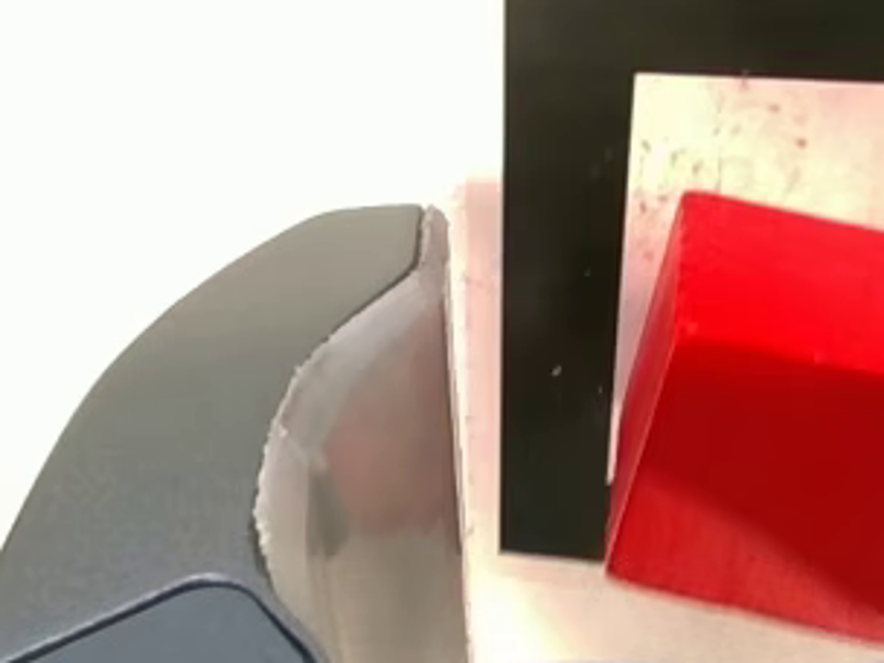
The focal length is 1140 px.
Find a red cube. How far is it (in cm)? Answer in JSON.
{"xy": [827, 394], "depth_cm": 12.9}
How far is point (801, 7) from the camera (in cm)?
14.8
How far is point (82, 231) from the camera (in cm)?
18.7
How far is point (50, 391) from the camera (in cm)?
20.5
